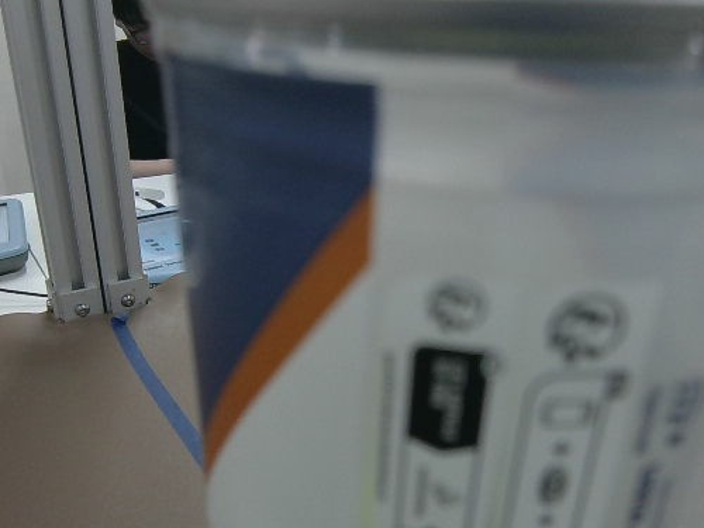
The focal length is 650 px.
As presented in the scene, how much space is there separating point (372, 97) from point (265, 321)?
5.3cm

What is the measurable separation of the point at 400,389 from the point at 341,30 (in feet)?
0.226

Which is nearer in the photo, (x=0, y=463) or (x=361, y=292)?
(x=361, y=292)

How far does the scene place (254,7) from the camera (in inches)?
5.44

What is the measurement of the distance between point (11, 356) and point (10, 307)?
31.7cm

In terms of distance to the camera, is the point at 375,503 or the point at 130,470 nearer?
the point at 375,503

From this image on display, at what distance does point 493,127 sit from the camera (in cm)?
12.7

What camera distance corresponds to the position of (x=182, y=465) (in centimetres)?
34.4

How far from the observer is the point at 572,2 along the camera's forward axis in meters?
0.128

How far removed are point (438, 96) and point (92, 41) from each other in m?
0.372

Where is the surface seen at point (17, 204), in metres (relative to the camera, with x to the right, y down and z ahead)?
(-0.479, -0.084, 0.947)

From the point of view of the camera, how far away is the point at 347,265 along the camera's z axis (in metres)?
0.126

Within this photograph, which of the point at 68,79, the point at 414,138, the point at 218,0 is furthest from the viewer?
the point at 68,79

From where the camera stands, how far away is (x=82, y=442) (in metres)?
0.360

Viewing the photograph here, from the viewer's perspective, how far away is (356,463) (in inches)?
5.22

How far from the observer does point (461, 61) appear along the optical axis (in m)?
0.121

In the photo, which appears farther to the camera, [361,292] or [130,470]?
[130,470]

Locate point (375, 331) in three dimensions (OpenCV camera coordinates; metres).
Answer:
(0.005, 0.013, 0.126)

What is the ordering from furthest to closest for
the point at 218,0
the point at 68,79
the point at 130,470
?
the point at 68,79 > the point at 130,470 > the point at 218,0

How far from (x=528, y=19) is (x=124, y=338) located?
40.5 cm

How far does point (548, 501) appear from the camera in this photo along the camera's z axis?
148mm

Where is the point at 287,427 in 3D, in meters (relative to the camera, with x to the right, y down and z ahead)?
(-0.014, 0.036, 0.144)

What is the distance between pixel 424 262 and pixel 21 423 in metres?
0.334
